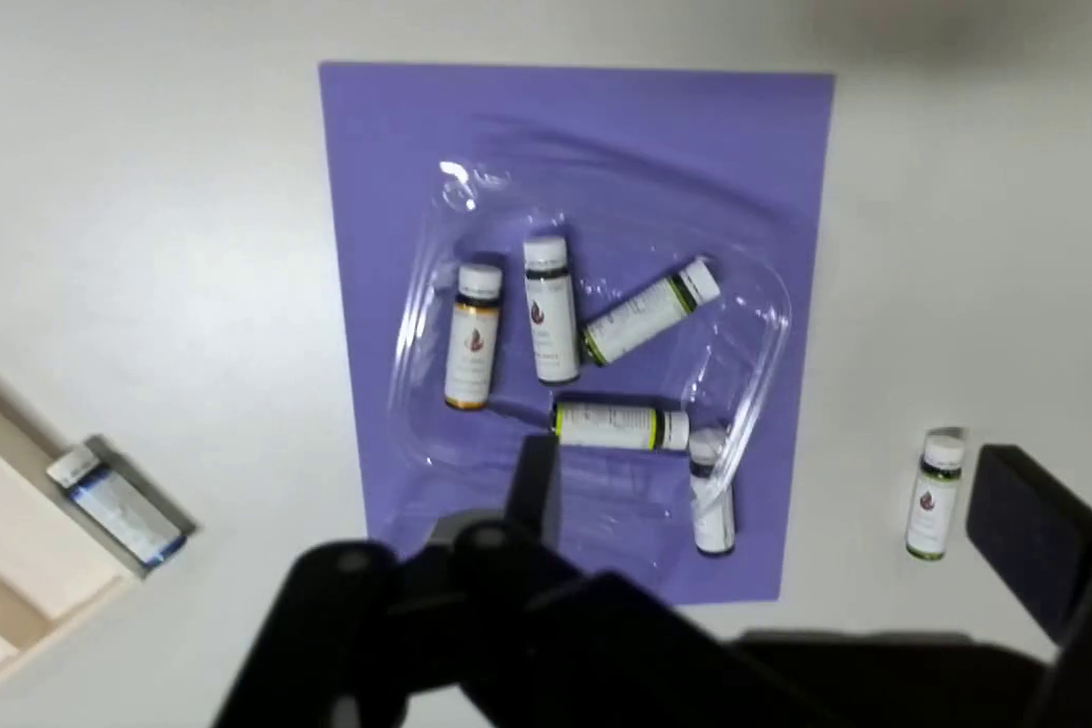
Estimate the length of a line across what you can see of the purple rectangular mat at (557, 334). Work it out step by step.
Real span ~ 26.0 cm
Edges: (344, 328), (805, 341)
Span in pixels = sqrt((805 - 344)**2 + (341 - 328)**2) = 461 px
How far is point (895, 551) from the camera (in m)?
0.503
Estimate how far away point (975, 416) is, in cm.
47.4
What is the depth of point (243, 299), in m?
0.411
